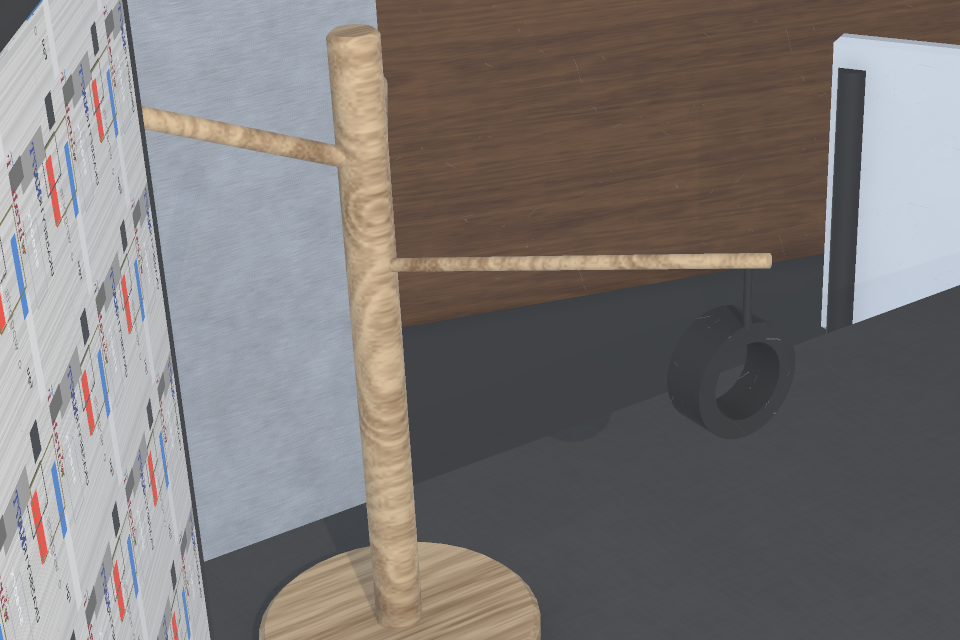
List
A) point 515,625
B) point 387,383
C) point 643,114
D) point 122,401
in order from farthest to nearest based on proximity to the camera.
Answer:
1. point 643,114
2. point 515,625
3. point 387,383
4. point 122,401

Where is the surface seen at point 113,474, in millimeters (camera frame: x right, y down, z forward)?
(-91, 39, 438)

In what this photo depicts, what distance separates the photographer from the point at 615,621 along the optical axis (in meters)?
0.821

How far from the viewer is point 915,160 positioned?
174.2 centimetres

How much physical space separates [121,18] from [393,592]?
1.251 feet

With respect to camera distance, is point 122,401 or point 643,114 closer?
point 122,401

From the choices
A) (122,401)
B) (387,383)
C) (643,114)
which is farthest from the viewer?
(643,114)

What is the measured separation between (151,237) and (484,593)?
368mm

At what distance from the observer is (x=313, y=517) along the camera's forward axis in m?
2.290

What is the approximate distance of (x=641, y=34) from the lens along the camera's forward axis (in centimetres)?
301.8

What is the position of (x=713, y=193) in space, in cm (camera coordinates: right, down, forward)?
(42.4, -23.0, 319.2)

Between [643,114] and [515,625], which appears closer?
[515,625]

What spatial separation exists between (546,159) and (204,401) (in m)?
1.099

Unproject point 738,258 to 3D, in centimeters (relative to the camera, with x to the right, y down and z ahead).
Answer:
(9.5, -2.3, 64.4)

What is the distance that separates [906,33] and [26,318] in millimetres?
2984

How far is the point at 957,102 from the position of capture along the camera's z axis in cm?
169.7

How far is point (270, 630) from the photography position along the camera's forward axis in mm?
804

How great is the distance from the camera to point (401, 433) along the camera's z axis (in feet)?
2.486

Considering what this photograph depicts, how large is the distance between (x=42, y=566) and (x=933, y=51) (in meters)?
1.456

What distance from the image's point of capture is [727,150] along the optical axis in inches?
124.53

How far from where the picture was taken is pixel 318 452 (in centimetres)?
225.7

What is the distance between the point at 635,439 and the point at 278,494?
4.363 feet

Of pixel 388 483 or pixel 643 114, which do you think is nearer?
pixel 388 483
